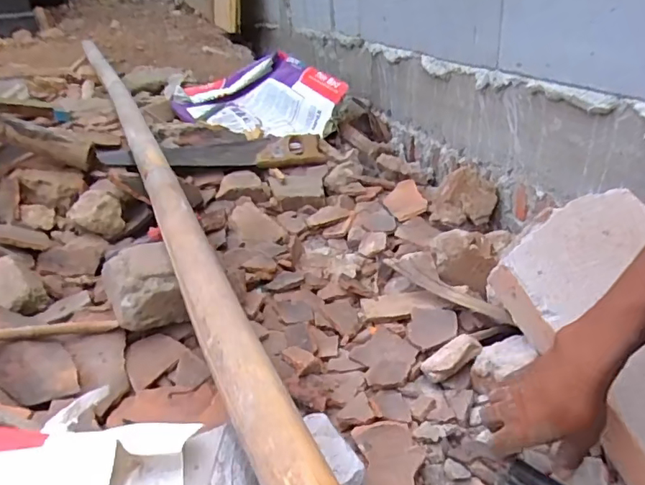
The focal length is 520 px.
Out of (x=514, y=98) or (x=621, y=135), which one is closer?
(x=621, y=135)

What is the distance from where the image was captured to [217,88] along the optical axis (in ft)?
5.40

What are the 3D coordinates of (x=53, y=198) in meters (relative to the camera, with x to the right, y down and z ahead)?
(-0.534, -0.088, 1.023)

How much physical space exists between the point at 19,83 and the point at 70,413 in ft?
5.12

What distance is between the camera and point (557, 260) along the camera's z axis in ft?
1.98

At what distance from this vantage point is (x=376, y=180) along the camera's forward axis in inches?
48.36

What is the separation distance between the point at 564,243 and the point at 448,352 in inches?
7.84

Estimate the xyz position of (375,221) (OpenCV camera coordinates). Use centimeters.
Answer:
(11.0, -4.2, 106.8)

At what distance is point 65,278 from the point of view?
85.3 centimetres

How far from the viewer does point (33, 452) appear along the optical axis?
1.555 ft

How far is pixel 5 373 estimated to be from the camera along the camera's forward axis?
2.155 ft

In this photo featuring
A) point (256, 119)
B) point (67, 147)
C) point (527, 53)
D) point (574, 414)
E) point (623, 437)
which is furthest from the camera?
point (256, 119)

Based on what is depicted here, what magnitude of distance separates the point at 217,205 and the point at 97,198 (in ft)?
0.77

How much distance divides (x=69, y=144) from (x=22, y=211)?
15.8cm

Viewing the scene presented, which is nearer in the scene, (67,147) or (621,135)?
(621,135)

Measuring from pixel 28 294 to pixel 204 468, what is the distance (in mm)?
438

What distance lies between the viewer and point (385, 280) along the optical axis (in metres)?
0.87

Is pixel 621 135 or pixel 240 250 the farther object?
pixel 240 250

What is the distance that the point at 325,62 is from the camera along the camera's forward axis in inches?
73.32

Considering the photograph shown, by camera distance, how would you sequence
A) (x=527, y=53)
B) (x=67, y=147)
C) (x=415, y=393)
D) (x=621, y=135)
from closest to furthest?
(x=415, y=393) < (x=621, y=135) < (x=527, y=53) < (x=67, y=147)

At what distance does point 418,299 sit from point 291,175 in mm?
476

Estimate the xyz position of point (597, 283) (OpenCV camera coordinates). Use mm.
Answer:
(308, 46, 577)

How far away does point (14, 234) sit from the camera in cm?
89.7
